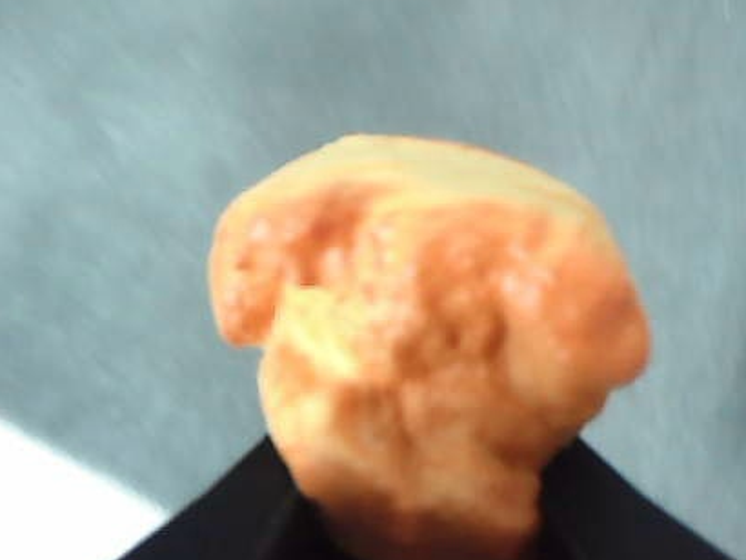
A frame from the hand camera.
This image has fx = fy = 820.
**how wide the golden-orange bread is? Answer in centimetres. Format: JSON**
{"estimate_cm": 4.2}

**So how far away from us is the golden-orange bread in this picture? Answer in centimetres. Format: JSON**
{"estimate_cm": 8.0}

